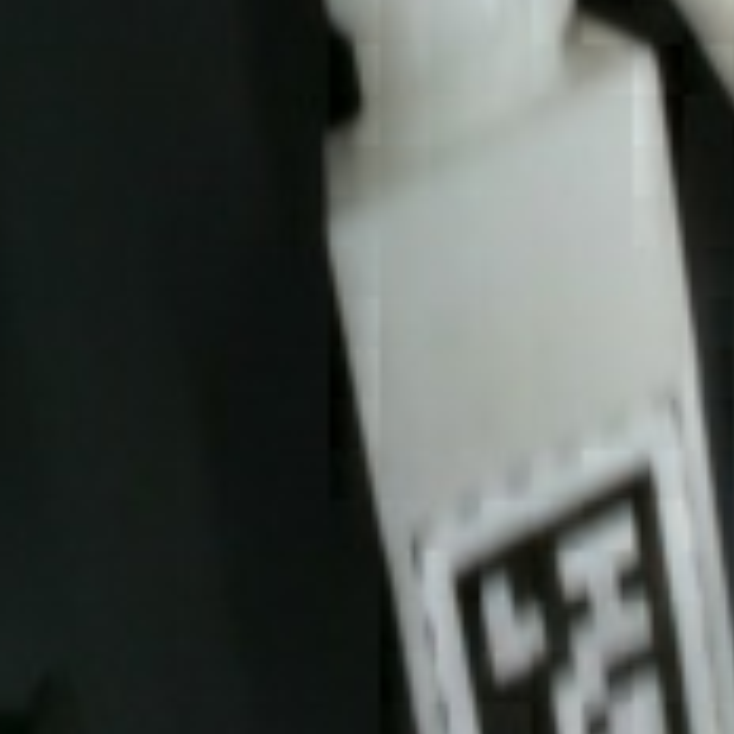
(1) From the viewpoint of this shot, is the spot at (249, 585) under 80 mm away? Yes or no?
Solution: No.
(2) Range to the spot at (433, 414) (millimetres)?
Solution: 91
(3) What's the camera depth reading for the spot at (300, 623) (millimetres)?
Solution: 125
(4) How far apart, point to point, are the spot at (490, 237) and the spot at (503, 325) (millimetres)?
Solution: 5
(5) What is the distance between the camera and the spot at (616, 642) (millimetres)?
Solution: 95
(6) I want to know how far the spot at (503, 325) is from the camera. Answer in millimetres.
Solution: 90
